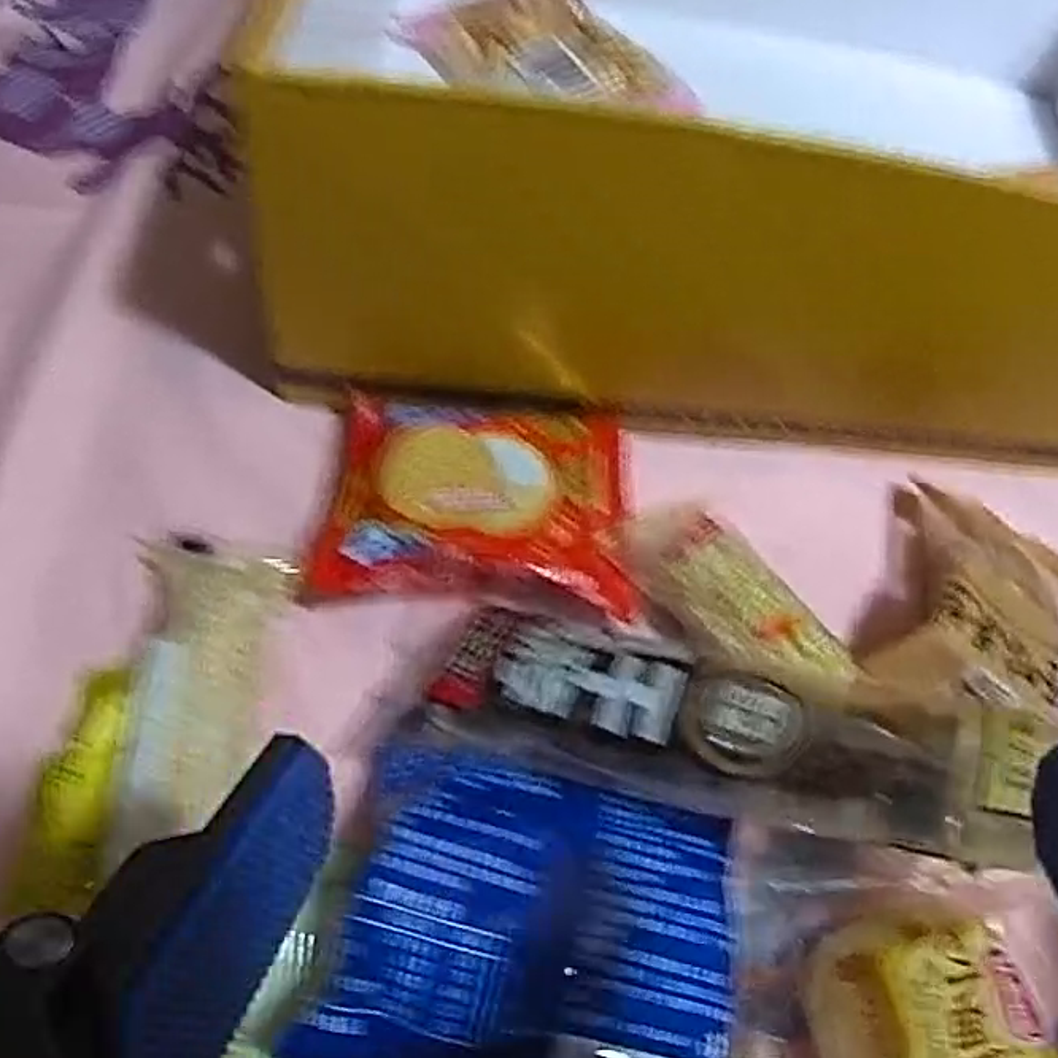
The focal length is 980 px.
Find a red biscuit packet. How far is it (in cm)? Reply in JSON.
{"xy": [444, 494], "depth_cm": 24.7}
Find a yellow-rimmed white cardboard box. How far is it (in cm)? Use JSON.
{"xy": [903, 35], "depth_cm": 41.6}
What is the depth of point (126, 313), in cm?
27.3
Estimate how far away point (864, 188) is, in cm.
20.6
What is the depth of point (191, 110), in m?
0.326
